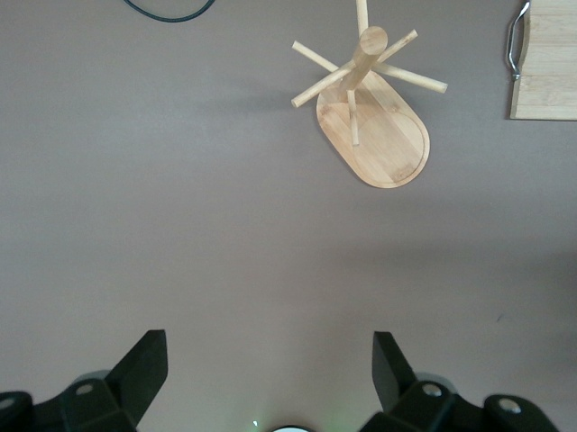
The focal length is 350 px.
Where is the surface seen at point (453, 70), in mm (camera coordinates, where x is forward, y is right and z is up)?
(573, 269, 247)

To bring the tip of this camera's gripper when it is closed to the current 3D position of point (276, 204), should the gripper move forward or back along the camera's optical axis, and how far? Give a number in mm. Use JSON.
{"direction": "forward", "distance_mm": 461}

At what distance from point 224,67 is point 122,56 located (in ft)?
0.583

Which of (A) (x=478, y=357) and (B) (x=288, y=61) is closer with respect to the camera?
(B) (x=288, y=61)

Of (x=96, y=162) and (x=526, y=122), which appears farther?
(x=96, y=162)

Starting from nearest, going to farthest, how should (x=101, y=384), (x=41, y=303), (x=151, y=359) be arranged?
(x=101, y=384) < (x=151, y=359) < (x=41, y=303)

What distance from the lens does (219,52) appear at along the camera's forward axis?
0.583 m

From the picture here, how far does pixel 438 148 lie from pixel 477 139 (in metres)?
0.066

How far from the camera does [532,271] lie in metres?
0.628

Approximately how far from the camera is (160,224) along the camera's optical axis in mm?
641

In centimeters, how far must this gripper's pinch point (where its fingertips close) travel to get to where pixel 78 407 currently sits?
8.4

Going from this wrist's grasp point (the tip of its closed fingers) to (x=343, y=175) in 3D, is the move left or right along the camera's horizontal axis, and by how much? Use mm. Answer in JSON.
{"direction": "right", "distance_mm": 102}

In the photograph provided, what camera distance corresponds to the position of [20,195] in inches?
25.23

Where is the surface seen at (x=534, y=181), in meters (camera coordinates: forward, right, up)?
(0.599, 0.420, 0.067)

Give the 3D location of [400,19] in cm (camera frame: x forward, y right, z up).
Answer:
(56.3, 17.7, 32.6)

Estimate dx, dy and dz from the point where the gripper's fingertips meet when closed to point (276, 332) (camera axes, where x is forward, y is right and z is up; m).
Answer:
(0.506, -0.019, -0.154)

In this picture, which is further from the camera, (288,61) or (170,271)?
(170,271)

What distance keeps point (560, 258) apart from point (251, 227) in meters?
0.559

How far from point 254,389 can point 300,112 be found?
53.9cm

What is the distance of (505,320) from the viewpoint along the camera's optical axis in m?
0.647

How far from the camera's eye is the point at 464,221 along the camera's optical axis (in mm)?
617

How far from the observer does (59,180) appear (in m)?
0.633

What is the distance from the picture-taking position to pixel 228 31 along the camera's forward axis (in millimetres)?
577

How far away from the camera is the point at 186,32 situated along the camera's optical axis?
57.9cm

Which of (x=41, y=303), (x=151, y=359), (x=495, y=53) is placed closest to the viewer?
(x=151, y=359)

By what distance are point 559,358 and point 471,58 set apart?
57.6 centimetres

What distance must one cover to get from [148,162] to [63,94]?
0.185 m
